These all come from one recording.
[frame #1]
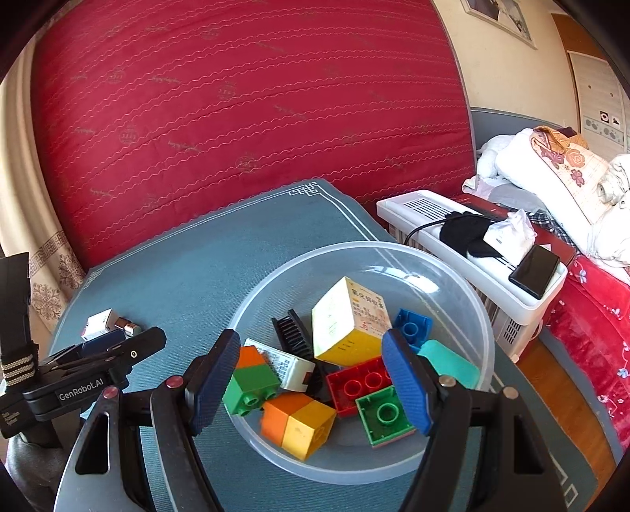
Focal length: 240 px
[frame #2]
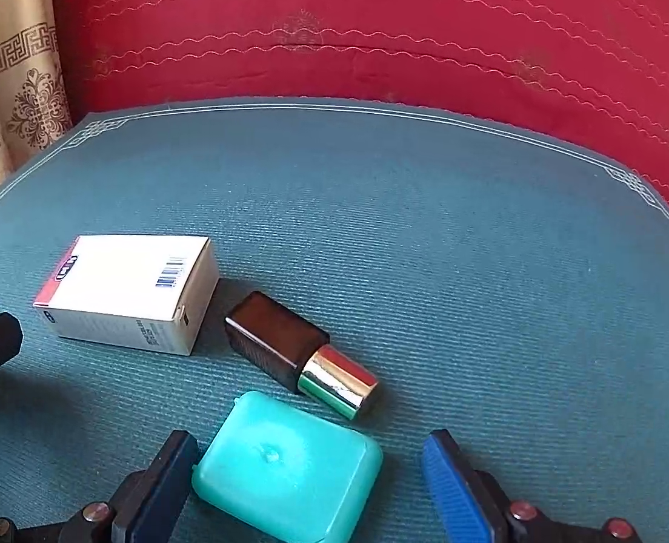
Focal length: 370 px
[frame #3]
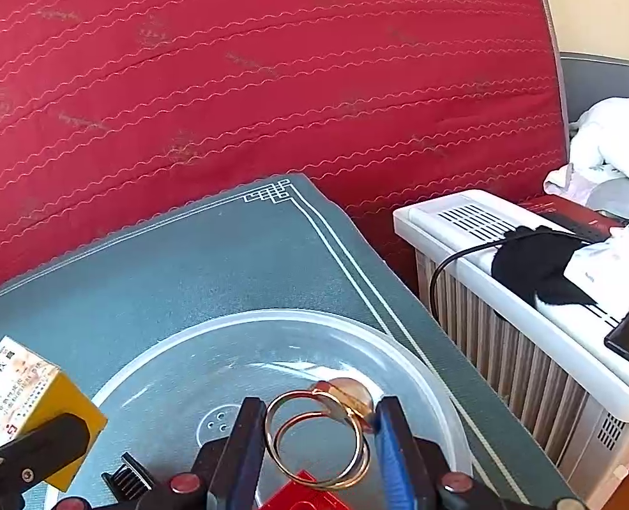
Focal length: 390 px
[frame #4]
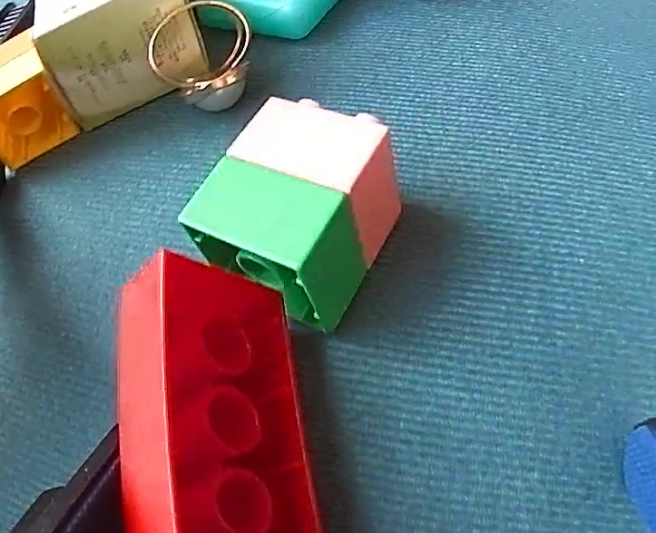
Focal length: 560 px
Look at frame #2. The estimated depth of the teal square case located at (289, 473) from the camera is 9 centimetres.
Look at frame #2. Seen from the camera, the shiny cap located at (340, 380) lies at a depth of 11 centimetres.
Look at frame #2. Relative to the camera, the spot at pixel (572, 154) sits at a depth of 37 centimetres.
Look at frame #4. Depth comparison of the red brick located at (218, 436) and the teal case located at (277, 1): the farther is the teal case.
